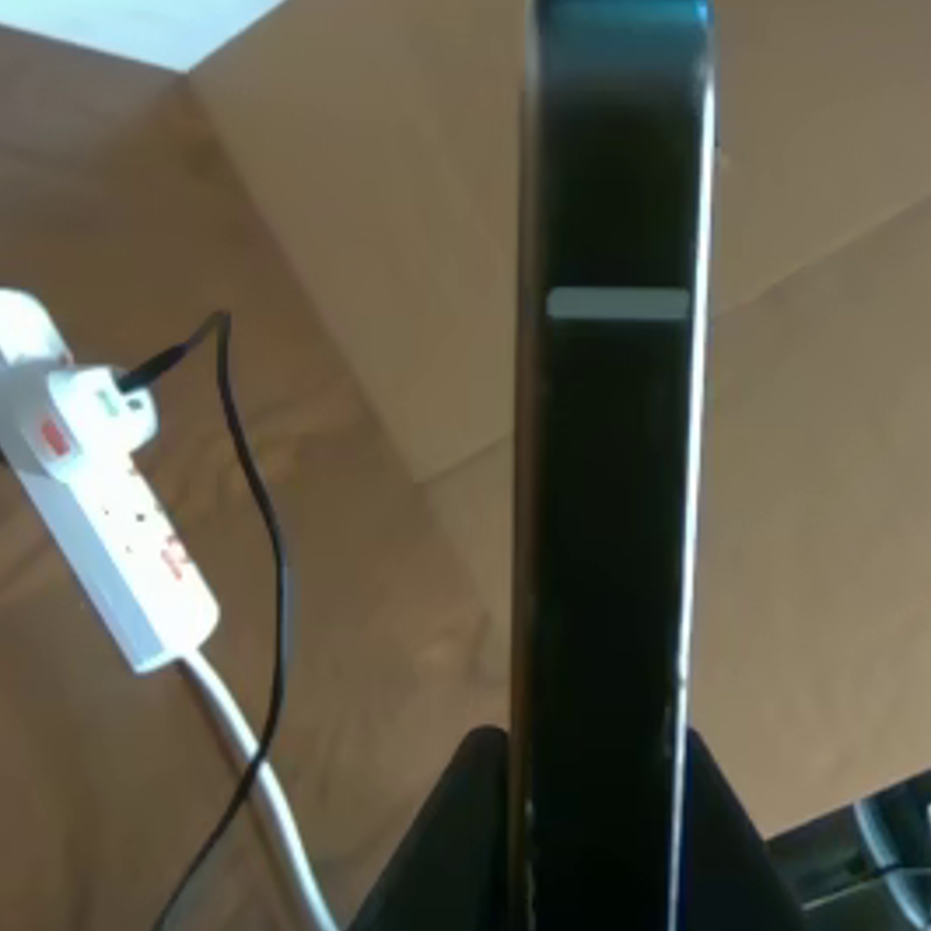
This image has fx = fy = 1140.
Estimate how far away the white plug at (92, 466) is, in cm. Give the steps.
True span ≈ 6.5 cm
Edges: (35, 501), (152, 431)
Apparent span = √((152 − 35)² + (501 − 431)²) = 136 px
Distance from the camera = focal length × true span ÷ apparent span = 1140 × 6.5 ÷ 136 = 54.5 cm
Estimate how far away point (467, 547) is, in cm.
102.3
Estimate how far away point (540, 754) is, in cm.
6.7
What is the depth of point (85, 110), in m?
0.823
